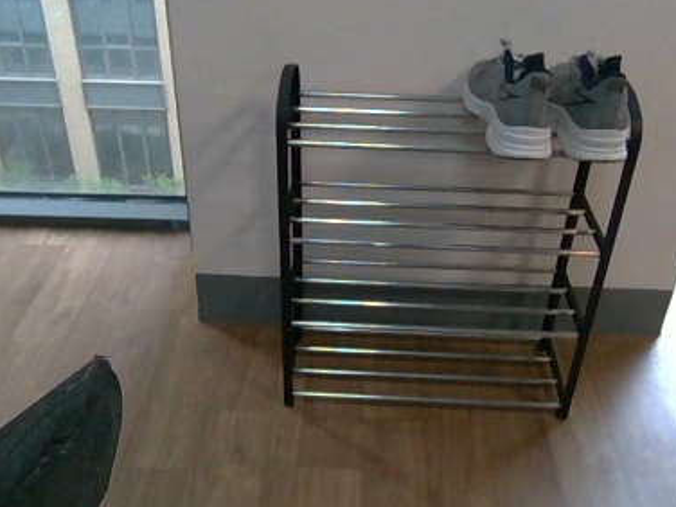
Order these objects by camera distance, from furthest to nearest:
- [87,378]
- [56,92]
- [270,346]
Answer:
[56,92], [270,346], [87,378]

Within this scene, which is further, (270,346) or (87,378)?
(270,346)

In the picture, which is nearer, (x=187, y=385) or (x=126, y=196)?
(x=187, y=385)

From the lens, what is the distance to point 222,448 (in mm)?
1081

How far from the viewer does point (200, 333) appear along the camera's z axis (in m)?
1.305

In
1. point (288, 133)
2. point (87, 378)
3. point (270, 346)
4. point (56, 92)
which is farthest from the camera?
point (56, 92)

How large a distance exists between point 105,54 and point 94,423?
1.599m

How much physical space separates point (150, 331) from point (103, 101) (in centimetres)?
59.9

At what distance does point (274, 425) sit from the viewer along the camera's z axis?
111.3 centimetres

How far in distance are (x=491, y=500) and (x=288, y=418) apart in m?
0.328

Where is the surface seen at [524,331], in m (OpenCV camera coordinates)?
(0.317, 0.133, 1.227)

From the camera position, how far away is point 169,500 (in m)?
1.012

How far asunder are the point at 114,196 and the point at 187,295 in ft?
1.563

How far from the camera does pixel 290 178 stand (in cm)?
109.0

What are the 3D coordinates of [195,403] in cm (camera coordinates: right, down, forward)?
(-23.0, 24.1, 116.0)

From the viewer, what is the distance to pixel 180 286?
4.677ft

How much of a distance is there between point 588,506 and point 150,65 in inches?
47.37

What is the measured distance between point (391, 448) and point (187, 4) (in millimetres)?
717

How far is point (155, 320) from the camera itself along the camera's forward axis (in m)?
1.341

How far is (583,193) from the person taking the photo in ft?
3.729

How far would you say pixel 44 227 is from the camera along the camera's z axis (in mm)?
1639

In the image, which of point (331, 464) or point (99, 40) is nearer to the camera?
point (331, 464)

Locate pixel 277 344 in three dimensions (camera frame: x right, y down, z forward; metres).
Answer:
(-0.107, 0.160, 1.275)
